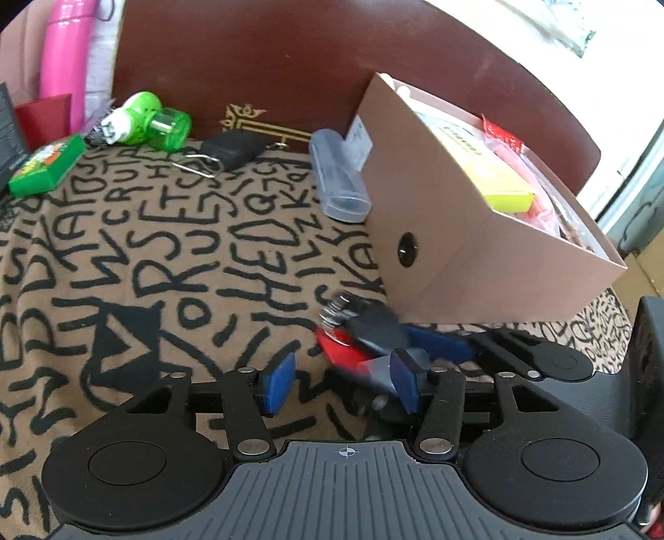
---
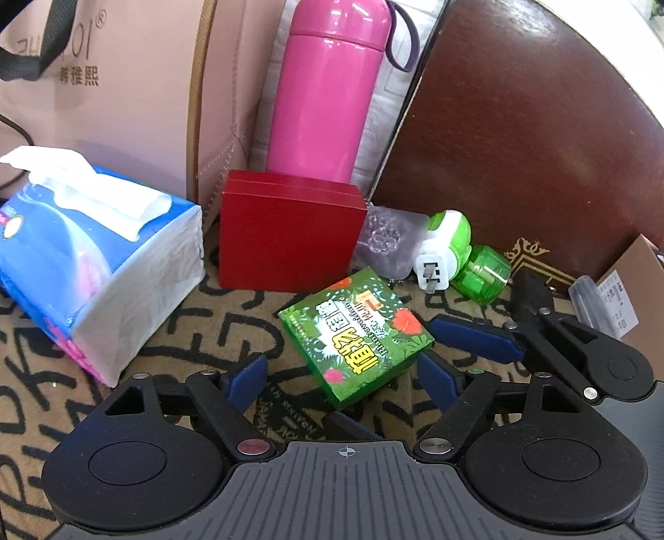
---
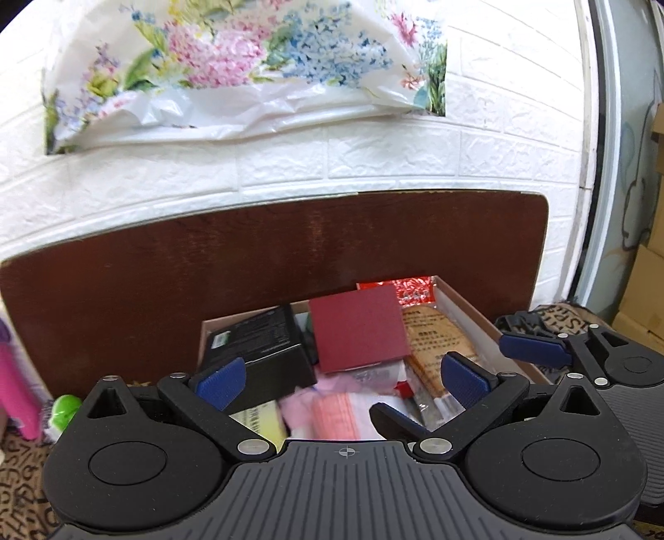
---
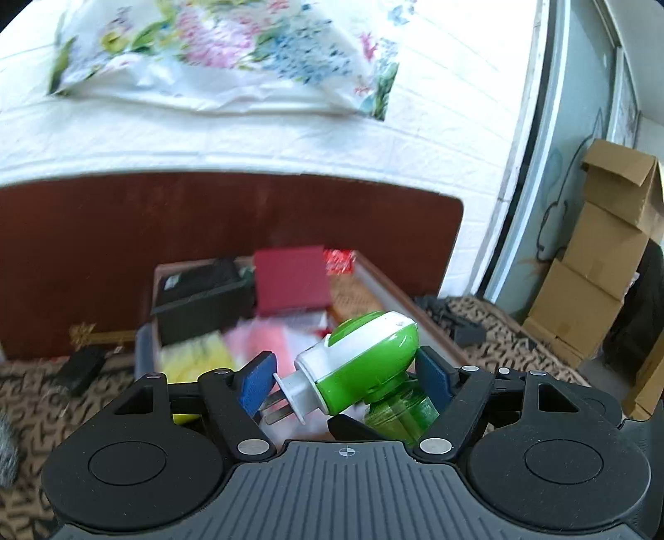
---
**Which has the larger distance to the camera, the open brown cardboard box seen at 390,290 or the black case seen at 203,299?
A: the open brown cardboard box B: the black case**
A

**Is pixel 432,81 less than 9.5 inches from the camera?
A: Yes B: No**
B

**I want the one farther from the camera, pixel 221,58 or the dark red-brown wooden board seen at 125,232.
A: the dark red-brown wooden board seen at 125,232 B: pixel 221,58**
A

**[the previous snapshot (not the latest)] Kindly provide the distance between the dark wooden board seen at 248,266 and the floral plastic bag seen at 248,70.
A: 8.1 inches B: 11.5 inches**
A

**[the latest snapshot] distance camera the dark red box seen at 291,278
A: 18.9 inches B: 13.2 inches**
B

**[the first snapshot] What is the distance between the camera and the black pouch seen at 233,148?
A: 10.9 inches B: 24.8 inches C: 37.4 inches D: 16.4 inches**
A

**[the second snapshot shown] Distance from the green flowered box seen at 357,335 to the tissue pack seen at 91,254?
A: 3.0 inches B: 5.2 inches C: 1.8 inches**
B

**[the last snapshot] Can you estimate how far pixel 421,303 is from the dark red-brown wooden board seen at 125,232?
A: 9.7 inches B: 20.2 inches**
B

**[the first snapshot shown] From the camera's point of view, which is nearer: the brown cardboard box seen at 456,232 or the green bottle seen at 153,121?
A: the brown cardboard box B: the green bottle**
A

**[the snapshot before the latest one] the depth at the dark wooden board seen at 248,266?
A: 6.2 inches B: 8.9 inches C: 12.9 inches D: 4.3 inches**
C

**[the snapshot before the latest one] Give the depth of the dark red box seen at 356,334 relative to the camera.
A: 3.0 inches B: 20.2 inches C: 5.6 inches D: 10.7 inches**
D

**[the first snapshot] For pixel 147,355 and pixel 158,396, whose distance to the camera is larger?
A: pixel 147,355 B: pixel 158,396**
A

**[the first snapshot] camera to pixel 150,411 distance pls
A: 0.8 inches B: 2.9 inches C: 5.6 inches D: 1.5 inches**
B

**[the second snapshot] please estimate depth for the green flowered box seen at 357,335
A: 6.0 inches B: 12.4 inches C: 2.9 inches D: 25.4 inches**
A

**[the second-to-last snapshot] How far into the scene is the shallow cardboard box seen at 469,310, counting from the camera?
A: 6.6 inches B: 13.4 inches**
B

